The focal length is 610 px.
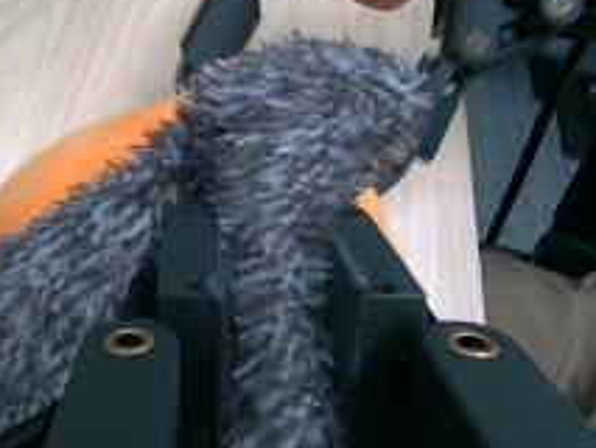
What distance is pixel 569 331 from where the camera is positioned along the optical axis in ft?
1.279

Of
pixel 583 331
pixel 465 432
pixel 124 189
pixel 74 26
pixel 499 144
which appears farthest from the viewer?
pixel 499 144

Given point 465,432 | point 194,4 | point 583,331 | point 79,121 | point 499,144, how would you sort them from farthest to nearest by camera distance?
point 499,144
point 583,331
point 194,4
point 79,121
point 465,432

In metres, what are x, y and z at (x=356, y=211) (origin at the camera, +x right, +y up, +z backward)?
(0.009, 0.002, -0.100)

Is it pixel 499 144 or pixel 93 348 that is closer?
pixel 93 348

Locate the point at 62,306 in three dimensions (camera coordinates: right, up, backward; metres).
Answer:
(-0.035, -0.012, -0.087)

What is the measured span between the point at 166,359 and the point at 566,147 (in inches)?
56.08

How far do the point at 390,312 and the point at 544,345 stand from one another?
13.24 inches

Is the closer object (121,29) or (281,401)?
(281,401)

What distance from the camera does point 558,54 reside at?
1564 mm

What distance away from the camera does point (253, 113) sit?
99 mm

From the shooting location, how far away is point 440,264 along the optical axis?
0.278 meters

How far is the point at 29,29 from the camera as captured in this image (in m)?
0.301

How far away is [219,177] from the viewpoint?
9.6cm

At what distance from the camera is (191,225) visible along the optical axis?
91mm

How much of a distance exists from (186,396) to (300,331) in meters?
0.017

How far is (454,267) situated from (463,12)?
0.483 ft

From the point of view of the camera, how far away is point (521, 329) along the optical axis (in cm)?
38.4

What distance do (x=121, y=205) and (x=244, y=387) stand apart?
0.035 meters

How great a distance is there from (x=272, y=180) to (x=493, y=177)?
124.6 cm

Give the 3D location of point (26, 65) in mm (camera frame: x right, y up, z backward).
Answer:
(-136, 79, -286)

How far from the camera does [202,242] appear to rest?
0.086m

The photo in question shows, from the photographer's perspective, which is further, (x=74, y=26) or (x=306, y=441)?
(x=74, y=26)
